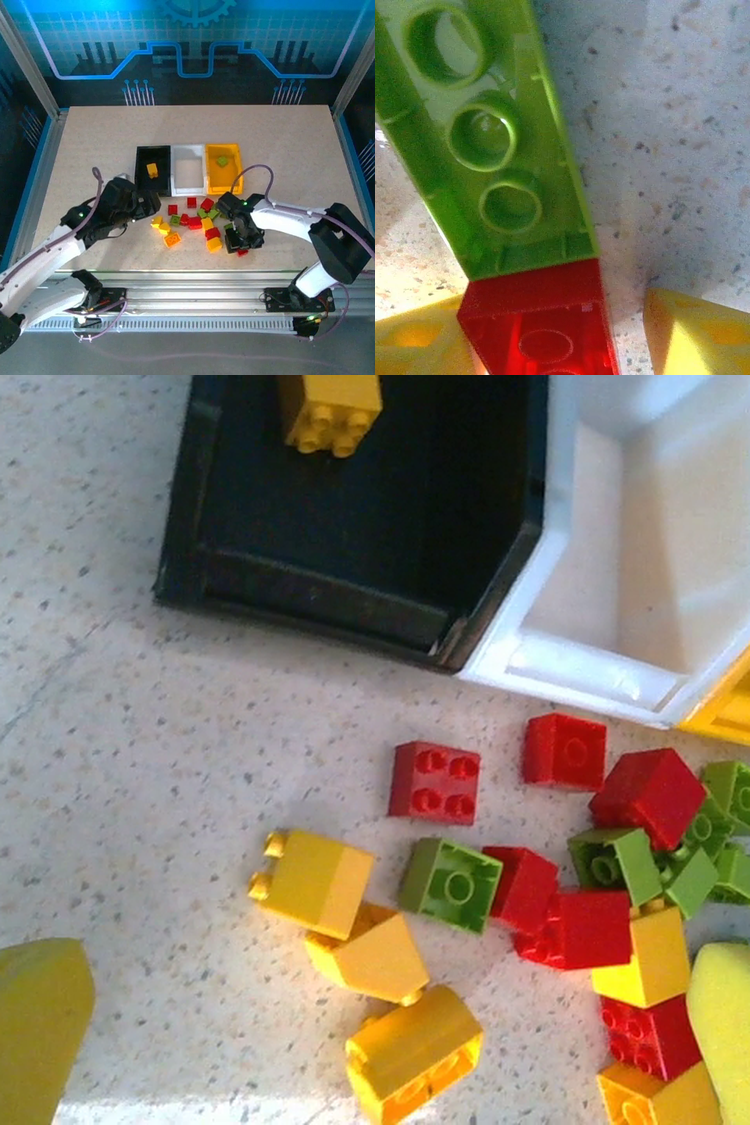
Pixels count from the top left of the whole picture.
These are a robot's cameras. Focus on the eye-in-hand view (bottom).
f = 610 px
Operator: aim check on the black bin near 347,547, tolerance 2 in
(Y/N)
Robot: Y
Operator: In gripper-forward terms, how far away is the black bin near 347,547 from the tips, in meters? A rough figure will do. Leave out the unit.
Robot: 0.21
